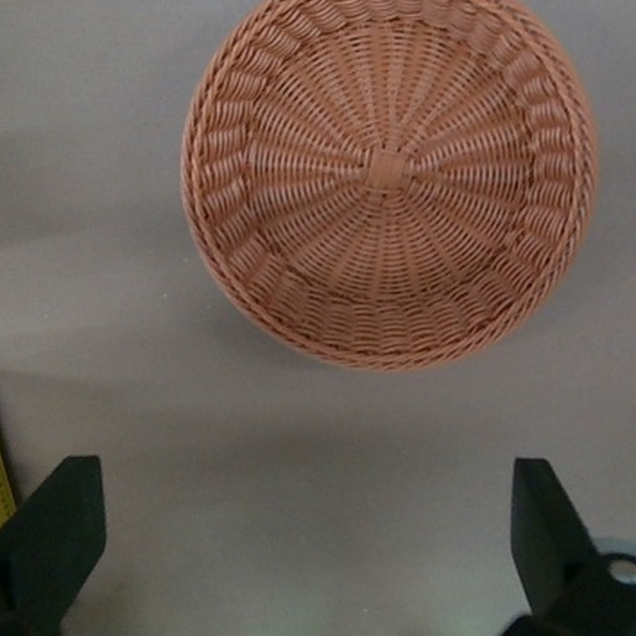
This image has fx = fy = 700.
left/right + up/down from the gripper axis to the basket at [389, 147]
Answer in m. Move 0.033 meters to the right and 0.065 meters up.
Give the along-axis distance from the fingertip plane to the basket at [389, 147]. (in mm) 378 millimeters more.
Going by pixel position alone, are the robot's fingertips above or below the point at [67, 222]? The robot's fingertips appear below the point at [67, 222] in the photo.
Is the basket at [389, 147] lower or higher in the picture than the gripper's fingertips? In the picture, the basket at [389, 147] appears higher than the gripper's fingertips.
